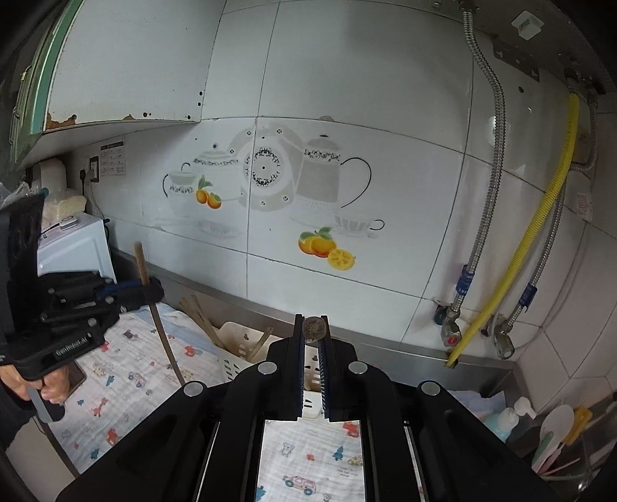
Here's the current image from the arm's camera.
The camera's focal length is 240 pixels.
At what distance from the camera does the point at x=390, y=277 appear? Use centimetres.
~38.3cm
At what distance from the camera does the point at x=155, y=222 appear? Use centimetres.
~49.1cm
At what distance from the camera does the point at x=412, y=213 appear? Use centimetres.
~33.1cm
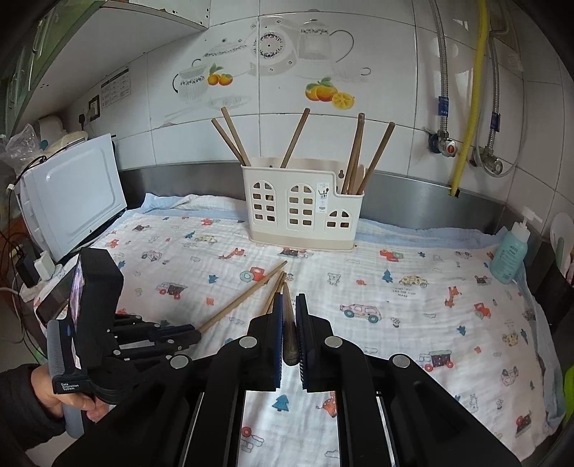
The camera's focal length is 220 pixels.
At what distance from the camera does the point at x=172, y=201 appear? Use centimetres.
~52.8cm
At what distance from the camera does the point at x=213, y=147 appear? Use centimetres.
~48.0cm
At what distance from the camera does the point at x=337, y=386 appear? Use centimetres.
~6.6cm
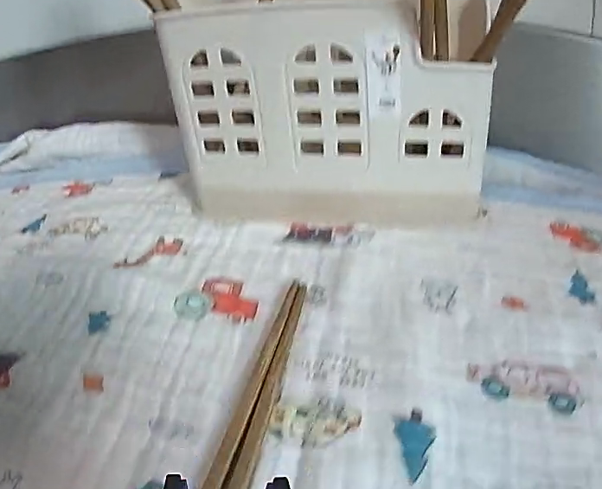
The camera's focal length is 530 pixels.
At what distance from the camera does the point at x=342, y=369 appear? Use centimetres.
~23.4cm
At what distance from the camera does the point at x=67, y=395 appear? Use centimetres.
~22.7cm
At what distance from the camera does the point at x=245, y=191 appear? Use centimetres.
~34.2cm
